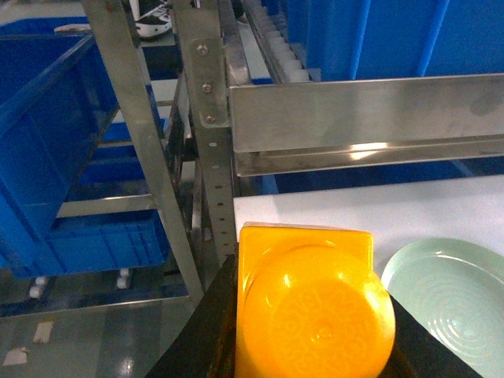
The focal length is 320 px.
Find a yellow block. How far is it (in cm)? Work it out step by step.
Position in the image: (316, 314)
Edge pixels: (238, 300), (391, 305)
Size in pixels = sqrt((391 - 238)^2 + (305 - 300)^2) = 153 px
Actual size ≈ 3.1 cm
Depth = focal length * actual size / size in pixels = 320 * 3.1 / 153 = 6.5 cm
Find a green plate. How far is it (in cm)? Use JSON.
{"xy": [446, 281], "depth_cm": 35.0}
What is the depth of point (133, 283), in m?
1.081
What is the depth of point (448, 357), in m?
0.063
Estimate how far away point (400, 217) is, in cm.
41.4
